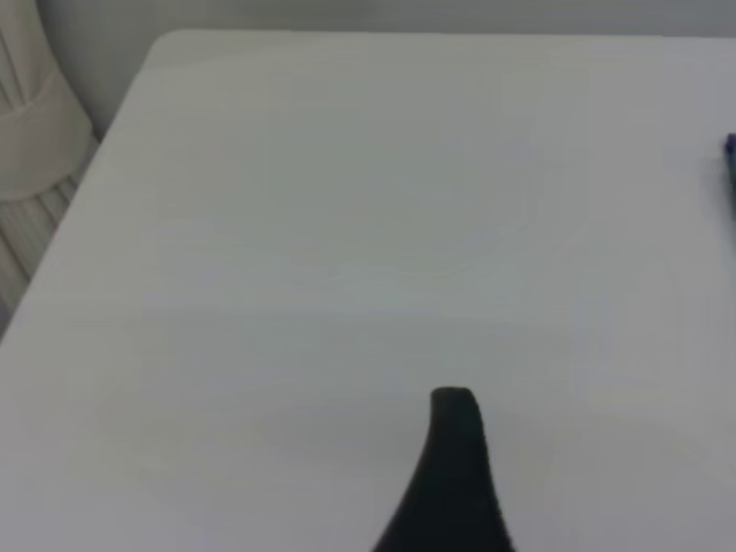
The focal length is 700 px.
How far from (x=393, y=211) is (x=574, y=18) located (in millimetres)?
318

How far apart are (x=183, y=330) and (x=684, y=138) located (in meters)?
0.445

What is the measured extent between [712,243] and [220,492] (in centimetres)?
40.0

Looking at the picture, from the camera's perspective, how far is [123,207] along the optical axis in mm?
618

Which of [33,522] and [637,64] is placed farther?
[637,64]

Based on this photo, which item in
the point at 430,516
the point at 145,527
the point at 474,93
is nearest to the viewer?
the point at 430,516

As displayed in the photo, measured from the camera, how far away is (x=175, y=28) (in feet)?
2.616

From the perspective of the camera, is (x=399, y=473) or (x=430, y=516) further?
(x=399, y=473)

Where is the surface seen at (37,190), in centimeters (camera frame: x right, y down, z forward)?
(-41.0, -11.4, 86.2)

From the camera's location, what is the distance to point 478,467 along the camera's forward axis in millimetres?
99

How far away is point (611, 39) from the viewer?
69.6 cm

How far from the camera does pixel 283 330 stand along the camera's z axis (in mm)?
527

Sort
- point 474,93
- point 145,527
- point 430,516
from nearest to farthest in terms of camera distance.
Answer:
point 430,516 < point 145,527 < point 474,93

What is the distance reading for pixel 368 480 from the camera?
17.87 inches

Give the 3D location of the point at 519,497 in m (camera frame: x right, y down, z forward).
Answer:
(0.088, 0.132, 0.437)

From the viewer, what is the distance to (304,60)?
0.721m

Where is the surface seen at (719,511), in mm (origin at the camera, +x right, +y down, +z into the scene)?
(204, 135, 422)

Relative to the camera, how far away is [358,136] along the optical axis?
25.46 inches

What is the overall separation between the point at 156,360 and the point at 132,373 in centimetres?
1.9

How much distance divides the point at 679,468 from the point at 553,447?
0.075 meters

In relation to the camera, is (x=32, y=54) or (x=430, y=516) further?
(x=32, y=54)

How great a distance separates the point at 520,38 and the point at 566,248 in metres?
0.272

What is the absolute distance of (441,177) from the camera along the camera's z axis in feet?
1.989
